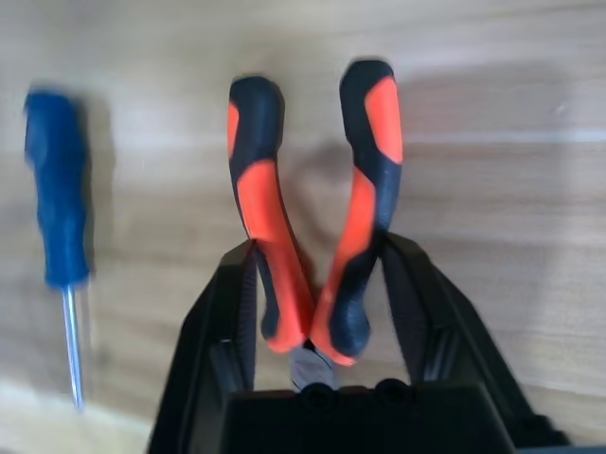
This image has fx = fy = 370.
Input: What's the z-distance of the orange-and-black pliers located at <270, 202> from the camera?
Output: Roughly 13.0 cm.
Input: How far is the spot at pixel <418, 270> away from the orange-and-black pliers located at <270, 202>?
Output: It comes to 5.5 cm.
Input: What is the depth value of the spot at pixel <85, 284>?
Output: It's roughly 18.5 cm from the lens.
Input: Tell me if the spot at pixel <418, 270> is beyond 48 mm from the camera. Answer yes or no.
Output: yes
